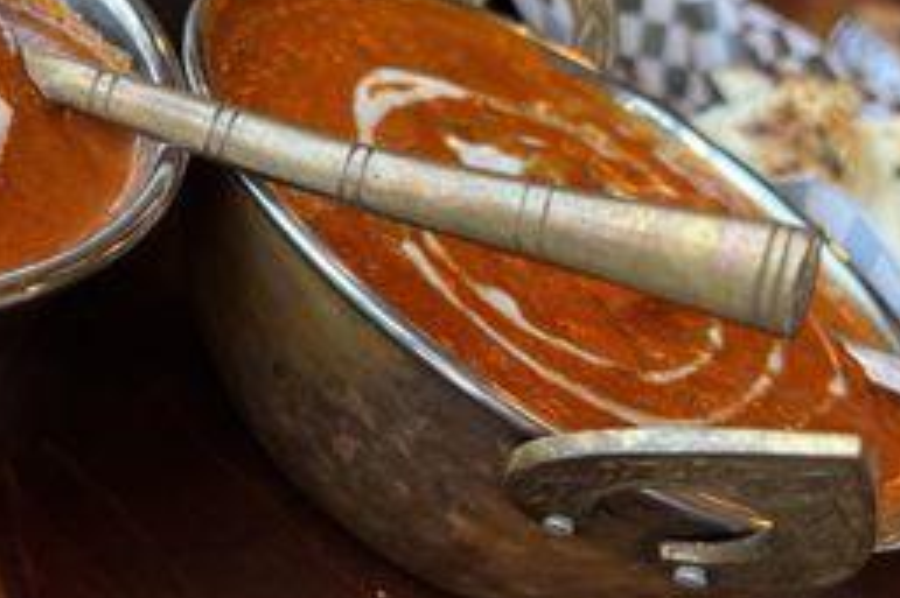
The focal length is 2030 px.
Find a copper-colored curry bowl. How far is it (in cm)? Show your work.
Pixel: (495, 452)
Endpoints: (201, 271), (838, 578)
Size in pixels = √((838 − 201)² + (578 − 271)²) = 707 px
Real size ≈ 10.9 cm
Distance = focal length × real size ÷ size in pixels = 2030 × 10.9 ÷ 707 = 31.3 cm
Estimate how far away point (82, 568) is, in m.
0.323
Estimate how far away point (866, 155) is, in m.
0.480
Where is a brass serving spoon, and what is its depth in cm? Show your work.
Pixel: (474, 197)
Endpoints: (33, 78), (810, 295)
Size in pixels = √((810 − 33)² + (295 − 78)²) = 807 px
Real size ≈ 11.6 cm
Distance = focal length × real size ÷ size in pixels = 2030 × 11.6 ÷ 807 = 29.2 cm
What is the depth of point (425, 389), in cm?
30.8
